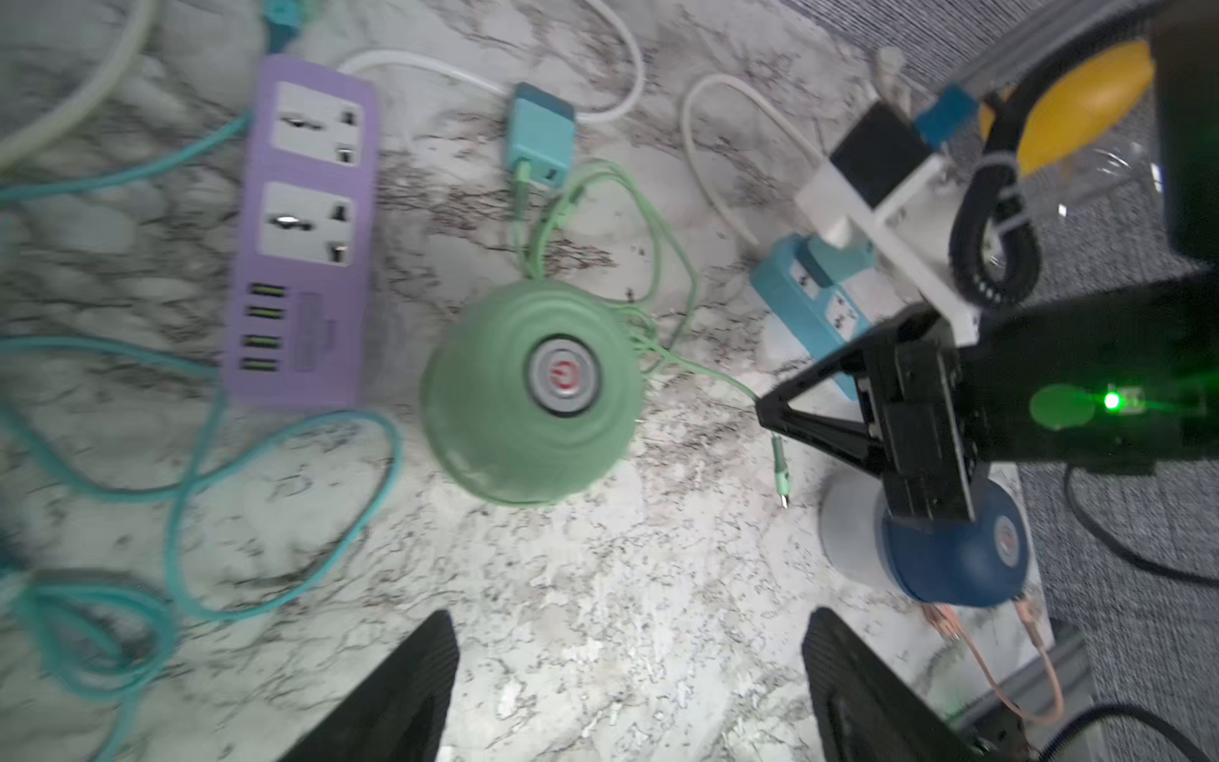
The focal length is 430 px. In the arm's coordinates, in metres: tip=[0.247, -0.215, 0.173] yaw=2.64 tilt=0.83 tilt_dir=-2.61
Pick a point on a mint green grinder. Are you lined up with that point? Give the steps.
Mint green grinder: pixel (528, 407)
Spot straight below the gripper: (479, 548)
Error right in the picture ≈ -0.010 m (as if seen from straight overhead; perspective puts the point's pixel right of the landing spot)
Error up in the picture ≈ 0.053 m
Picture right, in the arm's axes = (cos(yaw), sin(yaw)) = (cos(2.64), sin(2.64)) = (-0.877, 0.481)
Picture up, in the arm's axes = (-sin(yaw), cos(yaw)) = (-0.481, -0.877)
Move = error right * picture right + error up * picture up = -0.010 * (-0.877, 0.481) + 0.053 * (-0.481, -0.877) = (-0.017, -0.051) m
Goal = tip + move = (0.247, -0.215) + (-0.017, -0.051) = (0.230, -0.266) m
Length of the move = sqrt((-0.017)^2 + (-0.051)^2) = 0.054 m
Lined up (within 0.02 m)? 0.054 >= 0.02, so no
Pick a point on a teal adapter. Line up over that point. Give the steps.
Teal adapter: pixel (538, 138)
Spot straight below the gripper: (479, 548)
Error right in the picture ≈ 0.014 m
Error up in the picture ≈ 0.226 m
Picture right, in the arm's axes = (cos(yaw), sin(yaw)) = (cos(2.64), sin(2.64)) = (-0.877, 0.481)
Picture up, in the arm's axes = (-sin(yaw), cos(yaw)) = (-0.481, -0.877)
Move = error right * picture right + error up * picture up = 0.014 * (-0.877, 0.481) + 0.226 * (-0.481, -0.877) = (-0.121, -0.191) m
Goal = tip + move = (0.247, -0.215) + (-0.121, -0.191) = (0.126, -0.406) m
Length of the move = sqrt((-0.121)^2 + (-0.191)^2) = 0.226 m
Lined up to begin with (within 0.02 m)? 0.226 >= 0.02, so no
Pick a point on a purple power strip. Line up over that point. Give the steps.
Purple power strip: pixel (303, 230)
Spot straight below the gripper: (479, 548)
Error right in the picture ≈ -0.092 m
Error up in the picture ≈ 0.134 m
Picture right, in the arm's axes = (cos(yaw), sin(yaw)) = (cos(2.64), sin(2.64)) = (-0.877, 0.481)
Picture up, in the arm's axes = (-sin(yaw), cos(yaw)) = (-0.481, -0.877)
Move = error right * picture right + error up * picture up = -0.092 * (-0.877, 0.481) + 0.134 * (-0.481, -0.877) = (0.016, -0.162) m
Goal = tip + move = (0.247, -0.215) + (0.016, -0.162) = (0.263, -0.377) m
Length of the move = sqrt(0.016^2 + (-0.162)^2) = 0.163 m
Lined up to begin with (within 0.02 m)? 0.163 >= 0.02, so no
